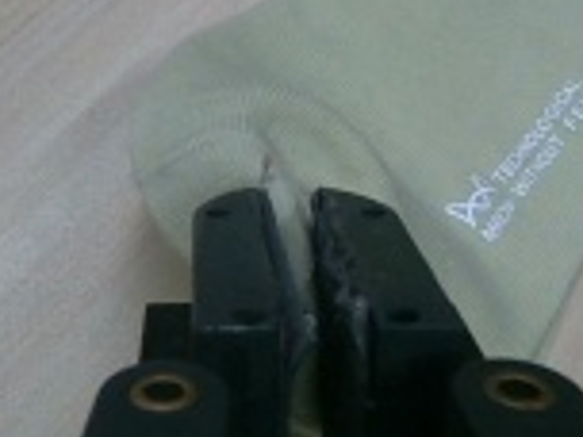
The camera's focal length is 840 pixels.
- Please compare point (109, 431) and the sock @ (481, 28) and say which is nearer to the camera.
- Point (109, 431).
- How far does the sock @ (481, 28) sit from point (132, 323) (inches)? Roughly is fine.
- Approx. 4 in.
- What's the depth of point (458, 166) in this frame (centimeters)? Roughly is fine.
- Approx. 16 cm.
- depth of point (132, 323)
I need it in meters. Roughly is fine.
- Approx. 0.14 m.
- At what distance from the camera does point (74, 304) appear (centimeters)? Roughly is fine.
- Approx. 14 cm.
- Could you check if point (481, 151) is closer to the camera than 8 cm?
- No.
